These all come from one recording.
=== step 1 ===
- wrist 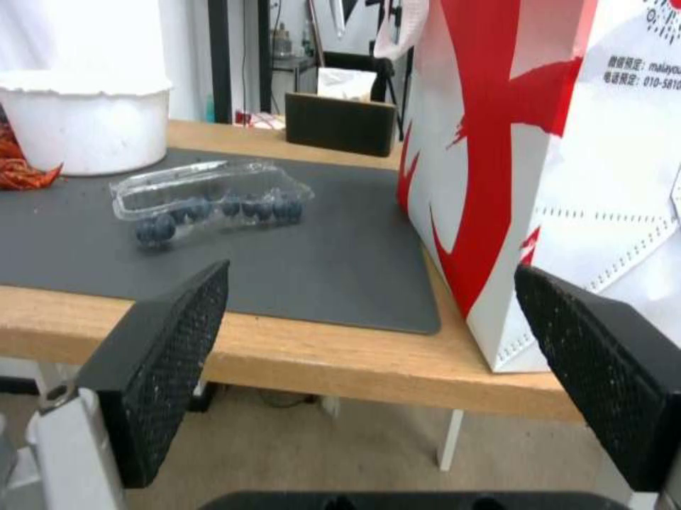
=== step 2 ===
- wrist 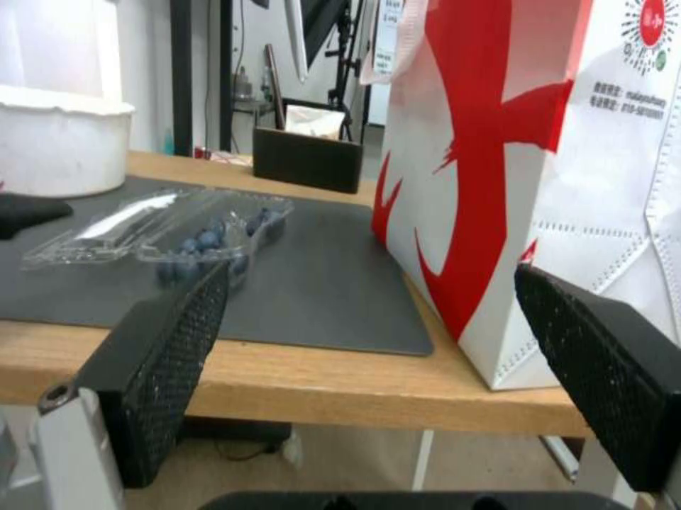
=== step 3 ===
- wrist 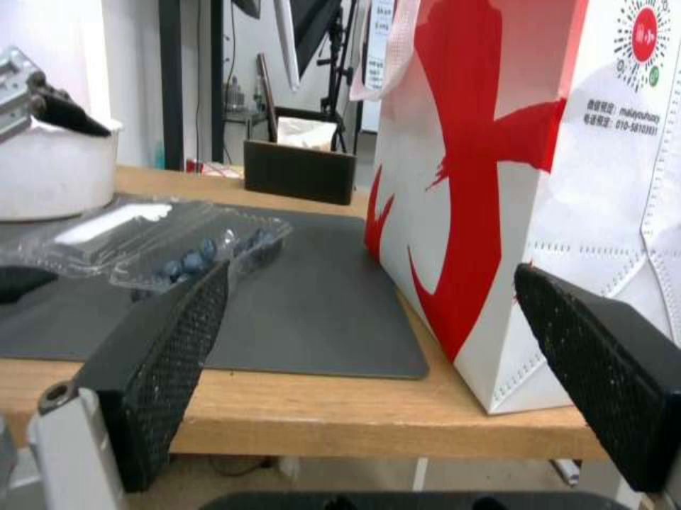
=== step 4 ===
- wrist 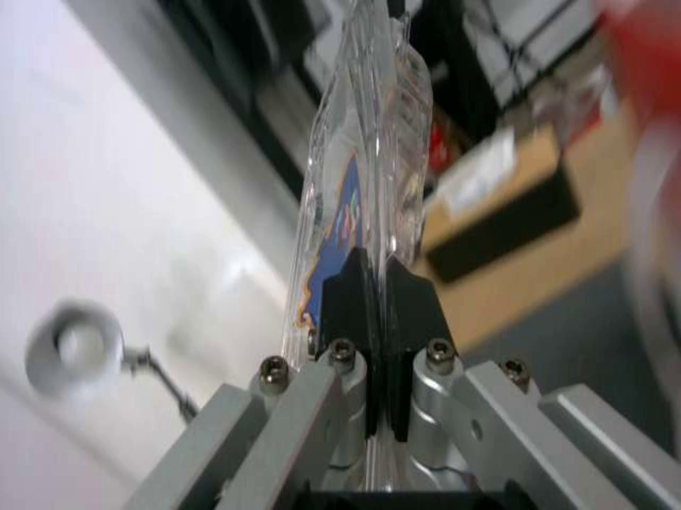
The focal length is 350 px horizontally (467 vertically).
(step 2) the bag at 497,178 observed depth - 22.5 cm
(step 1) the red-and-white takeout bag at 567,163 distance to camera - 18.4 cm
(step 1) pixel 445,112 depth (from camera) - 28.2 cm
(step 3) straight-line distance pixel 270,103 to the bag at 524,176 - 246.8 cm
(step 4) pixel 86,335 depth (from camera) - 60.1 cm
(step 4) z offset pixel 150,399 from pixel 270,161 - 16.6 cm
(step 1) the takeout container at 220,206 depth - 38.7 cm
